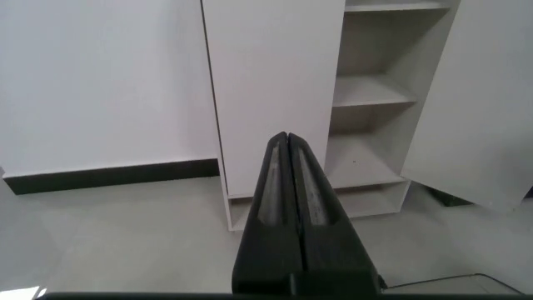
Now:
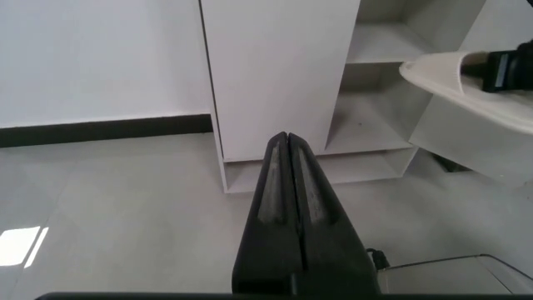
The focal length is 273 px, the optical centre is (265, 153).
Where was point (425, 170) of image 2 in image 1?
[422, 205]
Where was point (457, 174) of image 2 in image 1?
[454, 208]
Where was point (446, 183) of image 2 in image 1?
[444, 217]
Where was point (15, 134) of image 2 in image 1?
[38, 180]
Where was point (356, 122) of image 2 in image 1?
[351, 160]
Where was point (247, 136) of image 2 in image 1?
[250, 173]
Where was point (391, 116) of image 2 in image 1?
[382, 154]
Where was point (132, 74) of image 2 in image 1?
[148, 124]
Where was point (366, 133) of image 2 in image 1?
[361, 170]
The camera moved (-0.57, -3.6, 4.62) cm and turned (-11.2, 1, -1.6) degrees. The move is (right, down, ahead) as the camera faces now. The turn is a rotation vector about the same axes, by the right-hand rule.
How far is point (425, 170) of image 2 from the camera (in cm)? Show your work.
Match in image 1: (422, 205)
Lens distortion: small
Without the rotation = (422, 205) rotated by (11.2, -1, 1.6) degrees = (412, 155)
Parallax in y = 155 − 170 = -15 px
Pixels from centre = 155 − 153 = 2 px
Depth = (focal length × move down − pixels from centre × move ahead) ÷ parallax = (273 × (-3.6) − 2 × 4.62) ÷ (-15) = (-982.8 − 9.24) ÷ (-15) = -992.04 ÷ (-15) = 66.1 cm
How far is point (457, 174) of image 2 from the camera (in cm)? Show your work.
Match in image 1: (454, 208)
Lens distortion: small
Without the rotation = (454, 208) rotated by (11.2, -1, 1.6) degrees = (442, 159)
Parallax in x = 442 − 457 = -15 px
Pixels from centre = 442 − 265 = 177 px
Depth = (focal length × move right − pixels from centre × move ahead) ÷ parallax = (273 × (-0.57) − 177 × 4.62) ÷ (-15) = (-155.61 − 817.74) ÷ (-15) = -973.35 ÷ (-15) = 64.9 cm
